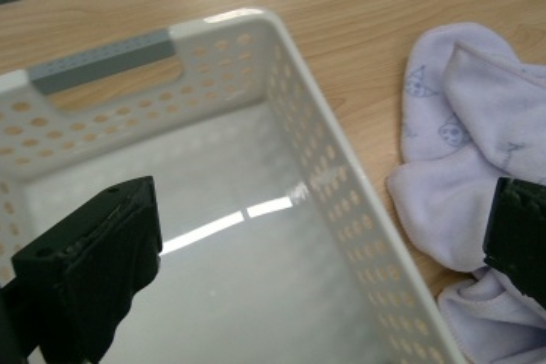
Is a small leftward camera yaw a good way to centre the grey handle strip?
Yes

If the camera were level and pointing due south, would the grey handle strip be toward the west or east?
East

